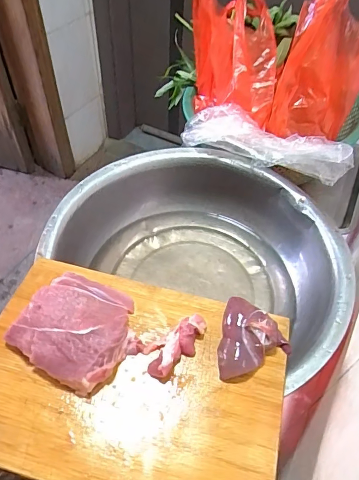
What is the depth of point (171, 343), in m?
0.405
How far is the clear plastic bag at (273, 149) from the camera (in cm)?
66.2
